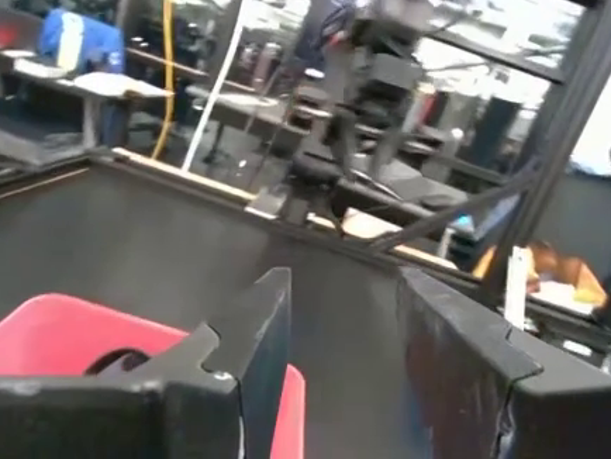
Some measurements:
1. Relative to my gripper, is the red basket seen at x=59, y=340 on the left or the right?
left
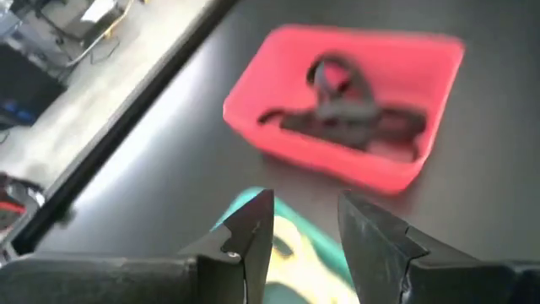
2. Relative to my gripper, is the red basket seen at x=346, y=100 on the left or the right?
right
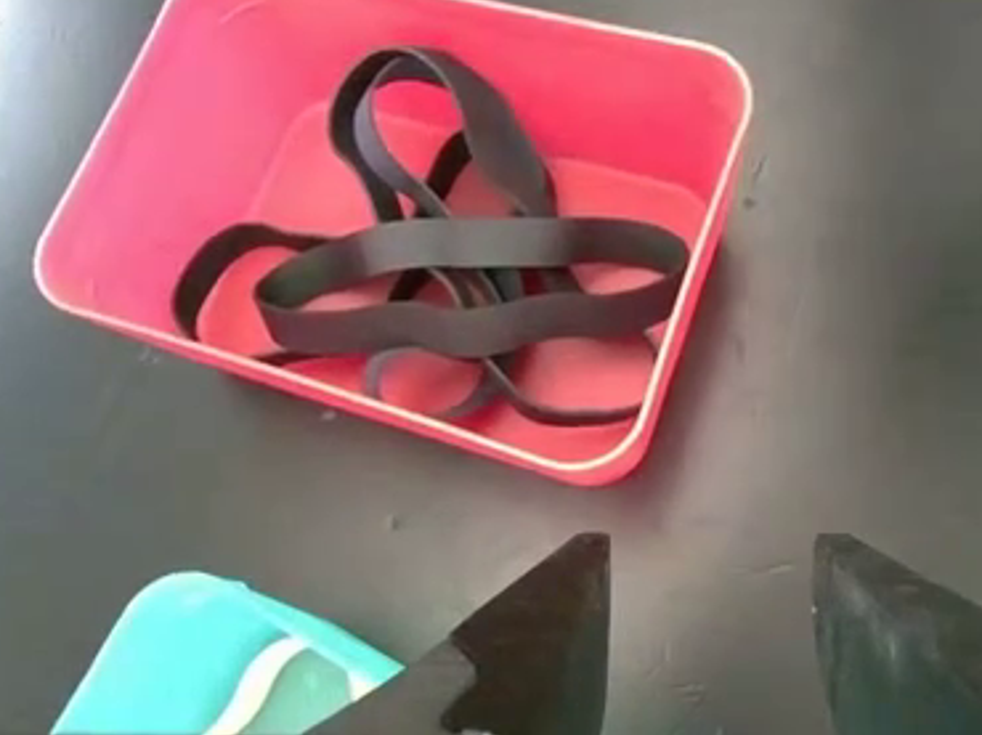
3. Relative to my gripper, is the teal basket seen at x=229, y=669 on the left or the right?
left
